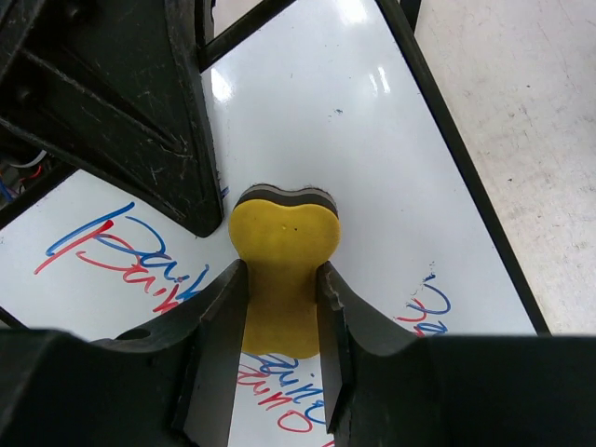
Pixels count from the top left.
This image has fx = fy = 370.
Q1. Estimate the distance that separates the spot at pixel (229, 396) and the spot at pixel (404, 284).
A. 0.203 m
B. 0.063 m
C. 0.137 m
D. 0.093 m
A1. D

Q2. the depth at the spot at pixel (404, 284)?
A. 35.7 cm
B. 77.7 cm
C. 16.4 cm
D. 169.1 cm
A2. C

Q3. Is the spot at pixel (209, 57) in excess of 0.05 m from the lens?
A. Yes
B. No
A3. A

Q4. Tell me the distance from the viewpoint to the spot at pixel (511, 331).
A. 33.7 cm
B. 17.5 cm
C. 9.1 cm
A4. B

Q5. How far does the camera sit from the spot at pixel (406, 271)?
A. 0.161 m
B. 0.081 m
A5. A

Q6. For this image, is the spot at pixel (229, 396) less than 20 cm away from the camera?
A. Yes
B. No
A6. A

